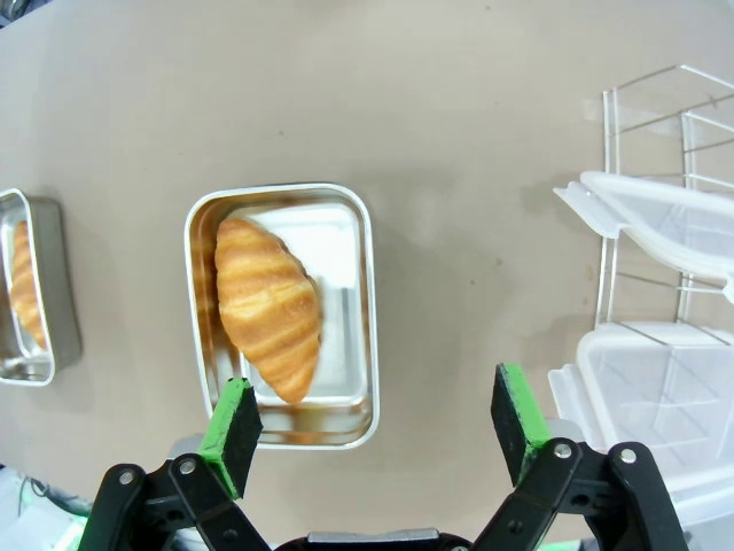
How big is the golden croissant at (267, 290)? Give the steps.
True size ≈ 12.3 cm
Edges: (262, 229), (276, 392)
Apparent size = √((276 - 262)² + (392 - 229)²) = 164 px
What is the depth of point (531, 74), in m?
0.283
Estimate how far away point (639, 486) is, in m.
0.072
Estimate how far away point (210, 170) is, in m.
0.311
